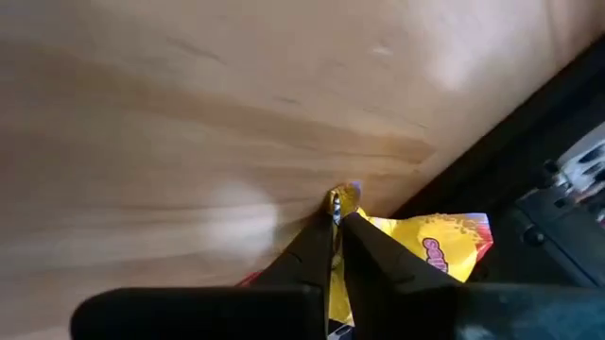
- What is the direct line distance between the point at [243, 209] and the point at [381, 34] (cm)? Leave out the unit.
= 5.6
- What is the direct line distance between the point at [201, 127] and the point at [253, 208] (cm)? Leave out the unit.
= 3.6
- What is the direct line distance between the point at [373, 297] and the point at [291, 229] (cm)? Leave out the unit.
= 4.7
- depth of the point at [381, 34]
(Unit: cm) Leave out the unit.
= 6.1
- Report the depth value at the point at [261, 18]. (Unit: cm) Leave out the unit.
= 4.8
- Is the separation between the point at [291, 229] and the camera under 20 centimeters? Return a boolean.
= True
